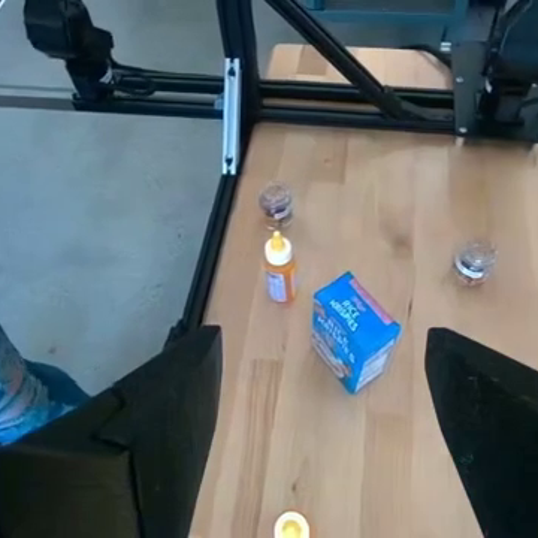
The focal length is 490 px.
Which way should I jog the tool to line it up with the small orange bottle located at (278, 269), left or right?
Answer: Left
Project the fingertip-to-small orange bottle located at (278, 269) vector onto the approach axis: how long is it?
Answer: 383 mm
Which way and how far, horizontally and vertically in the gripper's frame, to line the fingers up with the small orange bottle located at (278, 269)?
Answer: Left 16 mm; down 129 mm
